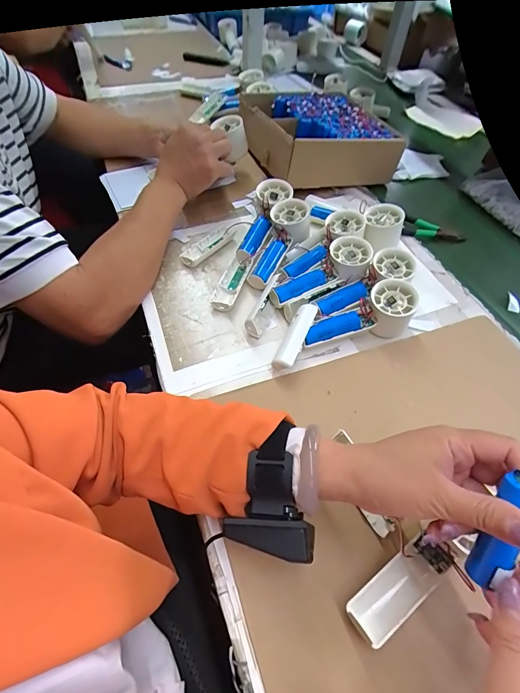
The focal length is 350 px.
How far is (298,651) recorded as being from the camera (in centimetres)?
27.5

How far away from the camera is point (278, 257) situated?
50.6cm

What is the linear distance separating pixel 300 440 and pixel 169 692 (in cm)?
22.4

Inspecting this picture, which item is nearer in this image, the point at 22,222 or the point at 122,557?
the point at 122,557

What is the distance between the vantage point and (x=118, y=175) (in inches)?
26.19

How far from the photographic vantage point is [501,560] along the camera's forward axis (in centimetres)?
21.5

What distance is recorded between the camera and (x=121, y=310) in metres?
0.443

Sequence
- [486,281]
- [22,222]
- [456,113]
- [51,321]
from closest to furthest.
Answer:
1. [22,222]
2. [51,321]
3. [486,281]
4. [456,113]

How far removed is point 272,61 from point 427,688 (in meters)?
1.295

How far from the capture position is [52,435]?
0.255 meters

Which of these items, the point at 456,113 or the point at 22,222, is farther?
the point at 456,113

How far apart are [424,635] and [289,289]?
37.1cm

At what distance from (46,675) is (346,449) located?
0.210 m

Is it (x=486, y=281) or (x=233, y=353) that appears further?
(x=486, y=281)

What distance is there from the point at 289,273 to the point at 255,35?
2.560 feet

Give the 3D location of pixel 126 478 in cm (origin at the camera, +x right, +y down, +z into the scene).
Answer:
(-11.2, 11.0, 29.5)

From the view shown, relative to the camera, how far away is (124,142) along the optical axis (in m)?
0.662

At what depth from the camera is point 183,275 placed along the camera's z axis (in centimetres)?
51.1

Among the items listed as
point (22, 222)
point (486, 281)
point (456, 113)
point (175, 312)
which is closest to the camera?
point (22, 222)

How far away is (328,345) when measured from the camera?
1.451 feet

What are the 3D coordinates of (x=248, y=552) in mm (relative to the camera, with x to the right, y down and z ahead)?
(-10, 179, 306)

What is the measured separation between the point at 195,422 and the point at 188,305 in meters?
0.226

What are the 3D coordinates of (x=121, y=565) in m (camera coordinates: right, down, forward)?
(-0.094, 0.149, 0.239)
